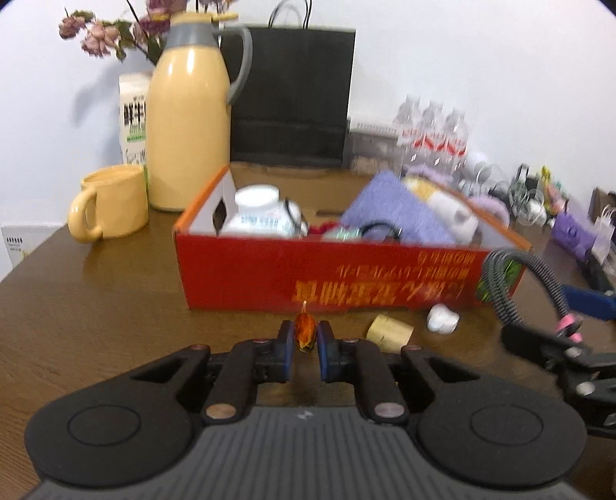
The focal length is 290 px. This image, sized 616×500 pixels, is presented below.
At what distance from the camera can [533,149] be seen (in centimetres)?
60.6

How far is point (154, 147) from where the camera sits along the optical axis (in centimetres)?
35.1

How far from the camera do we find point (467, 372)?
2.88 inches

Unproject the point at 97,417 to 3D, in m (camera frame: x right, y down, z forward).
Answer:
(-0.049, 0.038, 0.046)

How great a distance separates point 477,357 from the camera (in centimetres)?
19.3

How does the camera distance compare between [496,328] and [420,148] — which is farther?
[420,148]

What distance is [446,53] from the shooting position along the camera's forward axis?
495 millimetres

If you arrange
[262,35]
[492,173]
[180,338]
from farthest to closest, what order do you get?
[492,173] > [262,35] > [180,338]

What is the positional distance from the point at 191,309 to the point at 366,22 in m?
0.65

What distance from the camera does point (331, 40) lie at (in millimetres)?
406

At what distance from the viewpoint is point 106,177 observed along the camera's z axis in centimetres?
32.5

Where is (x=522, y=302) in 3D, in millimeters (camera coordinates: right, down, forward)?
(253, 54, 264)

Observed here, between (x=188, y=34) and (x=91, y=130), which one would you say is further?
(x=91, y=130)

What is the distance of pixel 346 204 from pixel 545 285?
0.30 metres

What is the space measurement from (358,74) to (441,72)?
209 mm

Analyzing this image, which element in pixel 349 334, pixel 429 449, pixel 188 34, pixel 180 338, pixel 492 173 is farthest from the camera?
pixel 492 173

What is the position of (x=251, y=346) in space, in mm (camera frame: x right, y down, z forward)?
(-20, 32, 99)

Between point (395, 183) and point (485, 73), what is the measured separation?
56.9cm

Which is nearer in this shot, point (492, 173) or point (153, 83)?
point (153, 83)

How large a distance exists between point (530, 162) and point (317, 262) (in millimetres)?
835

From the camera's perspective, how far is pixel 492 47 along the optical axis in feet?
1.54

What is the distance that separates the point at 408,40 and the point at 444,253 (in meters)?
0.58

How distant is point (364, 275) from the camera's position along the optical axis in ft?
0.69
